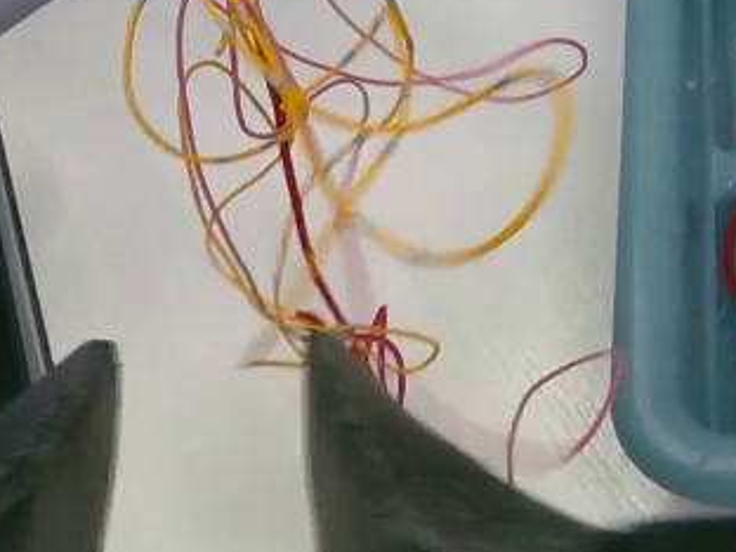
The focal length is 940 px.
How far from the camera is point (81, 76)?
628 millimetres

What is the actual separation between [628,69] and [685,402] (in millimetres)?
129

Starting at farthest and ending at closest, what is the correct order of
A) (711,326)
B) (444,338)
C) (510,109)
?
(510,109), (444,338), (711,326)

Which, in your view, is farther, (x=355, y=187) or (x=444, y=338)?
(x=355, y=187)

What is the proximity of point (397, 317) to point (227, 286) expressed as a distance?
9.9 centimetres

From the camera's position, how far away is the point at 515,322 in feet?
1.377

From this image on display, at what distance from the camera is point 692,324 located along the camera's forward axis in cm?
31.5

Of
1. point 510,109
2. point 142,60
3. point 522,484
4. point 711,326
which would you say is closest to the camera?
point 711,326

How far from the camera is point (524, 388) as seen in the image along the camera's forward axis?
0.402 metres

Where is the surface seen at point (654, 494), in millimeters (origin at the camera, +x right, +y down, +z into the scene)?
(104, 80, 363)

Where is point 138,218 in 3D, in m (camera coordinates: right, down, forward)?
(-0.136, -0.034, 0.538)

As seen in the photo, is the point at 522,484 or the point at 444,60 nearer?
the point at 522,484

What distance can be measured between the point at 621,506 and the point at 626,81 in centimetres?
15.7

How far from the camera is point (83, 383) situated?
0.377 feet

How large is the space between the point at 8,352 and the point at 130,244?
9.2cm

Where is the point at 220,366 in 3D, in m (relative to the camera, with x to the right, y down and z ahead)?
(-0.074, 0.045, 0.462)

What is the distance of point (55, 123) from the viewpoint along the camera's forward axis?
0.613 m

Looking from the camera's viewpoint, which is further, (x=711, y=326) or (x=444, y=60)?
(x=444, y=60)

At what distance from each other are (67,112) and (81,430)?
0.550 metres

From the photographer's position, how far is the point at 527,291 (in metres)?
0.426

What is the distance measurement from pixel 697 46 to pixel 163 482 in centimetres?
29.9

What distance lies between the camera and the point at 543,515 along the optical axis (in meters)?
0.081

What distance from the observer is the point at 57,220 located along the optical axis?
1.843 feet
